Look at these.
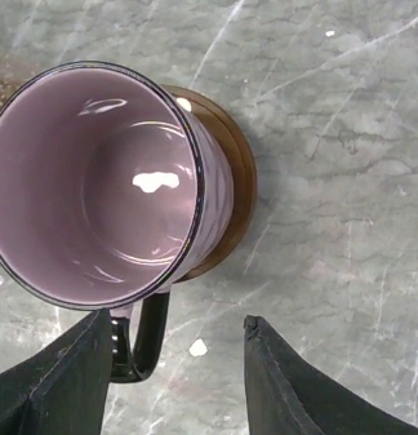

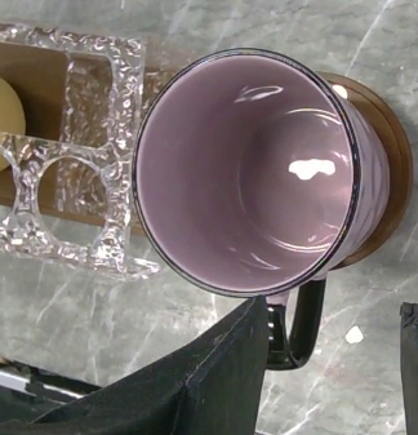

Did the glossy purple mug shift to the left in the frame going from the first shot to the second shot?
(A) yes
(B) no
B
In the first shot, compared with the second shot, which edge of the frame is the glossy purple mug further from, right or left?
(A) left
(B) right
B
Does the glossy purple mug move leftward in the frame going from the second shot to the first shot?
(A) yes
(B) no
A
